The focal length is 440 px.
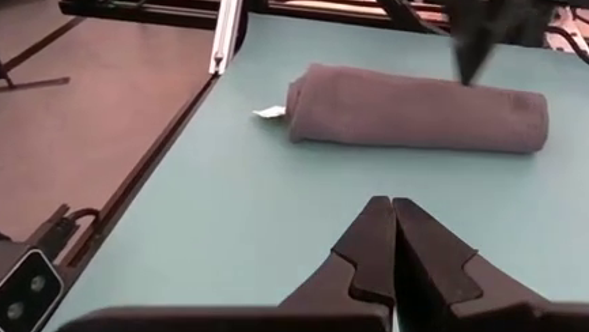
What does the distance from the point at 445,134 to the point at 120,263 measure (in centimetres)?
30.2

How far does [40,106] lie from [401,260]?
2.08m

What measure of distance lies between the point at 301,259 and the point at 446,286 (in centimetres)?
28.7

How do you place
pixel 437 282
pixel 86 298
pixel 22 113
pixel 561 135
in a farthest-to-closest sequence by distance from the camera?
pixel 22 113, pixel 561 135, pixel 86 298, pixel 437 282

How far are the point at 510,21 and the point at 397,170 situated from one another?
0.541 ft

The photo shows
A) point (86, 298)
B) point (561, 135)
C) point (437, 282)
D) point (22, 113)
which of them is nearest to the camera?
point (437, 282)

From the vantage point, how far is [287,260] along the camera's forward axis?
345mm

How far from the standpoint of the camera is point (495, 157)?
16.79 inches

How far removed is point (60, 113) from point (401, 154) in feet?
5.71

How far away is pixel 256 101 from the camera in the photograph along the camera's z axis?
1.593 feet

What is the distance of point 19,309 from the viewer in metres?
0.27

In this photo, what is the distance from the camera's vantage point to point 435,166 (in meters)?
0.42

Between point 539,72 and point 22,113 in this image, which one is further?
point 22,113

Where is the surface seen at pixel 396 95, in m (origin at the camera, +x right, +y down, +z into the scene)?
(0.100, -0.068, 0.421)

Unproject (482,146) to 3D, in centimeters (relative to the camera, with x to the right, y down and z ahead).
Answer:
(18.7, -1.9, 42.2)

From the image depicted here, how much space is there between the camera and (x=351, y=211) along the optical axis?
0.38 metres

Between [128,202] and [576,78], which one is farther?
[576,78]

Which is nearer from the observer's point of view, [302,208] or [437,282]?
[437,282]

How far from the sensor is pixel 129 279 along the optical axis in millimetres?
330

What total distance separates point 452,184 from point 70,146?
1.58 meters

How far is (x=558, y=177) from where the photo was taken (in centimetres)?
40.3

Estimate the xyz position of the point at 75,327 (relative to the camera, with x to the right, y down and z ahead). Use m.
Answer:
(-0.017, 0.013, 0.038)

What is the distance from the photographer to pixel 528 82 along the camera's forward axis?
52.1 centimetres
